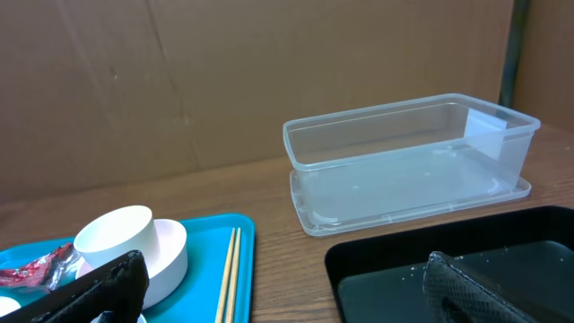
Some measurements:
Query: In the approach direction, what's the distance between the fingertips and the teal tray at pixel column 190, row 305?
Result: 0.148 m
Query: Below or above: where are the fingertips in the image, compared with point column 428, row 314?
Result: above
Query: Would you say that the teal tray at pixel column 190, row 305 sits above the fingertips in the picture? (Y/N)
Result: N
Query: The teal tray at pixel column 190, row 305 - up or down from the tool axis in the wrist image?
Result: down
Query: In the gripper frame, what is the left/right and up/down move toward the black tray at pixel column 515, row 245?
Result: 0.256 m to the right, 0.148 m down
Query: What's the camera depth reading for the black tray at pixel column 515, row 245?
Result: 0.321 m
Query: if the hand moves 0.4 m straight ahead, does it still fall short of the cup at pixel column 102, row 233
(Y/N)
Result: N
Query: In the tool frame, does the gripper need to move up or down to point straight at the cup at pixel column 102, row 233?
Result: down
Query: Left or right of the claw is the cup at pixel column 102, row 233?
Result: left
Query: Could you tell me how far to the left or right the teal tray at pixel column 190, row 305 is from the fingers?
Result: 0.103 m to the left
